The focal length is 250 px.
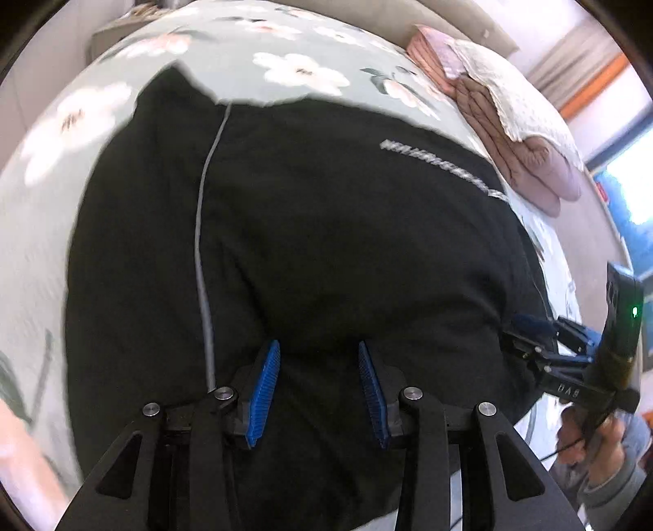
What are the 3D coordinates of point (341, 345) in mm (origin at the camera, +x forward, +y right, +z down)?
(125, 11, 34)

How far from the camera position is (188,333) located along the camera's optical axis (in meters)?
0.11

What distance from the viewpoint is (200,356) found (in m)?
0.11

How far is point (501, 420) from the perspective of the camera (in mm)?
55

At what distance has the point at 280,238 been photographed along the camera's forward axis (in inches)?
5.17

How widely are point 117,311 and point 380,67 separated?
2.733ft

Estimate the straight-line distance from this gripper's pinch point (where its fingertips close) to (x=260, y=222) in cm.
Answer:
7.3

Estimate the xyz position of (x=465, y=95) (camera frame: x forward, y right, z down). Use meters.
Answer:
(0.681, 0.575, -0.725)

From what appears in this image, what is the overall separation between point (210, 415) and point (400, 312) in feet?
0.33

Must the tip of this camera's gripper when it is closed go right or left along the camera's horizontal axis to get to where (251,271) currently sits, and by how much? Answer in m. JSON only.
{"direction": "left", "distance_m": 0.036}

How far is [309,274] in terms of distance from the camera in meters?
0.13

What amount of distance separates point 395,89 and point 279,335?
65.5 centimetres

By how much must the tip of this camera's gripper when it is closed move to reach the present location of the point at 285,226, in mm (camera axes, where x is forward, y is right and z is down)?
(2, -19, -63)

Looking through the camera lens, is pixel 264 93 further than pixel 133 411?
Yes

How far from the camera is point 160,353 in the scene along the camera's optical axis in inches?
4.06

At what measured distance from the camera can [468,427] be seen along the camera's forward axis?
60 millimetres

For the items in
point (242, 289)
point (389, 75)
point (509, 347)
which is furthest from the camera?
point (389, 75)

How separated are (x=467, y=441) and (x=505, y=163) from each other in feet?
2.87

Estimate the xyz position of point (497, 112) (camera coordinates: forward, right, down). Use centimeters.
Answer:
(55.4, 60.3, -56.4)

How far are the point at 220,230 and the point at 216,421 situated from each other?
10.5cm

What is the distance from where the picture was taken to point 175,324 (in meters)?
0.11

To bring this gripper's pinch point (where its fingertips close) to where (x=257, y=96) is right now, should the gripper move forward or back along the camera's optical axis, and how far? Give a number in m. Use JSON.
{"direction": "forward", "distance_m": 0.144}

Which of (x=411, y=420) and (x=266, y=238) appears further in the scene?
(x=266, y=238)

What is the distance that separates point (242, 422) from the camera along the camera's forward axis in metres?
0.07

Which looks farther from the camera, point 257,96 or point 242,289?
point 257,96

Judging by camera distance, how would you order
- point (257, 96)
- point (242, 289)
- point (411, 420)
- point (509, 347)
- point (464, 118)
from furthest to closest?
point (464, 118) → point (257, 96) → point (509, 347) → point (242, 289) → point (411, 420)

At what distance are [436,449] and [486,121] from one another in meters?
1.00
